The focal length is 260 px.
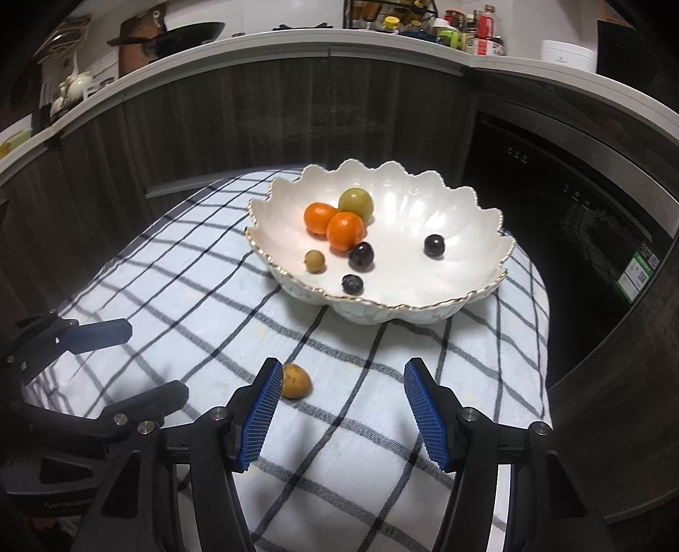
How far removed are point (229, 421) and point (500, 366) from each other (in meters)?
0.219

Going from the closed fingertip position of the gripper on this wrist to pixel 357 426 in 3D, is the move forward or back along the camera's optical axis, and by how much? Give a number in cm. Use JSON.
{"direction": "forward", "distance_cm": 4.0}

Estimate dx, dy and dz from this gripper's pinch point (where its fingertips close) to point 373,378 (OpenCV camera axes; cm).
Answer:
(2.3, 3.1, 6.9)

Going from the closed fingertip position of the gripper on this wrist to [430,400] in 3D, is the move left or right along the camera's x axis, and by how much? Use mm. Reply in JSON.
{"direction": "right", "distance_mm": 30}

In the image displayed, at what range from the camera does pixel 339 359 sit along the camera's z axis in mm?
212

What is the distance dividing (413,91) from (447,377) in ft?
2.236

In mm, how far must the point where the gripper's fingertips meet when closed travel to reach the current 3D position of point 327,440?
75

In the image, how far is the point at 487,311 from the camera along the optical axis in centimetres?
24.4

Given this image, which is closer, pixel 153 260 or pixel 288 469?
pixel 288 469

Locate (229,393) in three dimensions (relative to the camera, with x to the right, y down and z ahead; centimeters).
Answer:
(-9.0, 7.9, 18.3)

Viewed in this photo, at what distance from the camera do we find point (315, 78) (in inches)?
18.83

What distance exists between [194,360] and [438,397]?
0.664 feet

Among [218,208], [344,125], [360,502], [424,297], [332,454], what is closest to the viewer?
[360,502]

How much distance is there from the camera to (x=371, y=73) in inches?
18.77

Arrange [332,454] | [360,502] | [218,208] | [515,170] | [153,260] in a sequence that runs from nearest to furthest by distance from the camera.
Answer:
[360,502]
[332,454]
[153,260]
[218,208]
[515,170]

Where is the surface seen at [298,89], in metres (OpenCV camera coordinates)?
(-0.112, -0.503, 0.494)

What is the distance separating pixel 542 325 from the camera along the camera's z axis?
0.234 m

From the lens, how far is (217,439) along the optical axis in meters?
0.063

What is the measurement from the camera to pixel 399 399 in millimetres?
184

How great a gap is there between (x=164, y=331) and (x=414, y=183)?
14.52 inches

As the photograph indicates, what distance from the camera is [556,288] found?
0.381 meters

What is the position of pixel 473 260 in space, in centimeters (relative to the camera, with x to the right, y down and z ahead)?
(14.4, -3.6, 26.3)

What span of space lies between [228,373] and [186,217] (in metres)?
0.300

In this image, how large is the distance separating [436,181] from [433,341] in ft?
0.779

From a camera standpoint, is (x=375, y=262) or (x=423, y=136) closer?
(x=375, y=262)

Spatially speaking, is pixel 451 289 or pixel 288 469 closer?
pixel 288 469

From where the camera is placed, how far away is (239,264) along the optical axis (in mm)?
288
